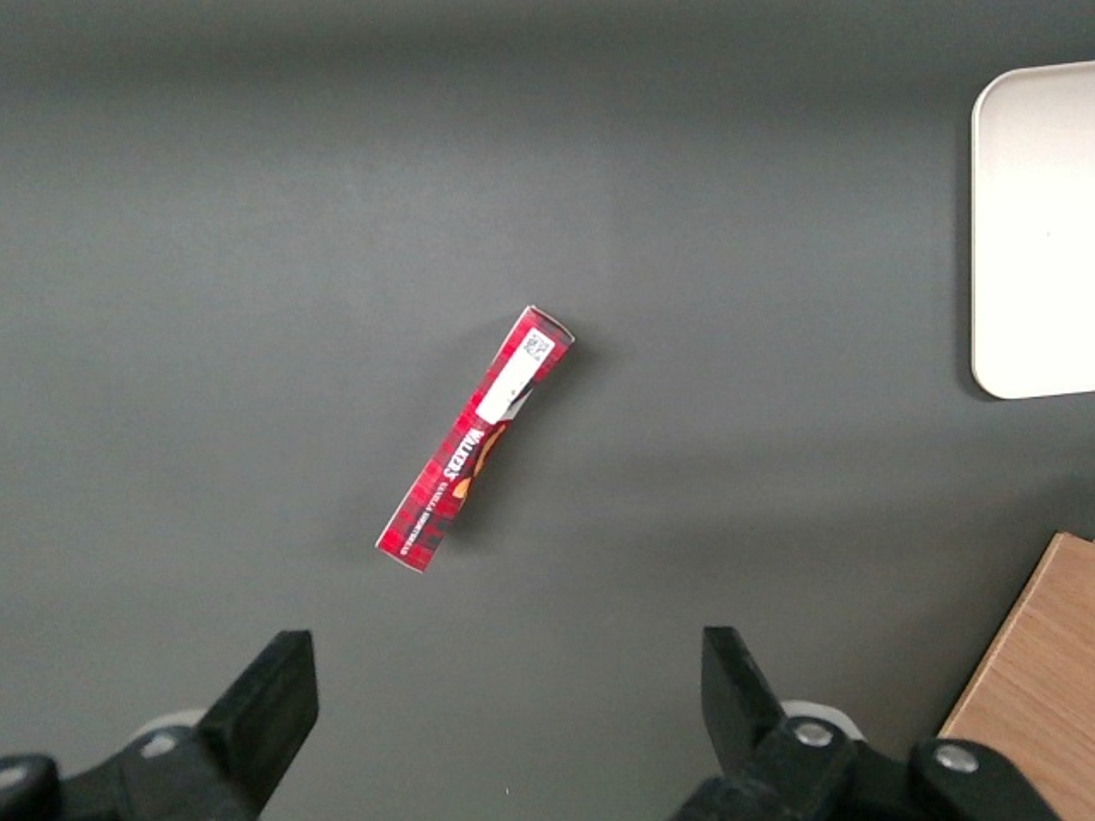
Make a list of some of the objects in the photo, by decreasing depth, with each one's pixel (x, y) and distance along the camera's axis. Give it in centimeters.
1. wooden board: [1030, 698], 54.6 cm
2. white plastic tray: [1034, 129], 52.7 cm
3. red plaid box: [536, 342], 47.8 cm

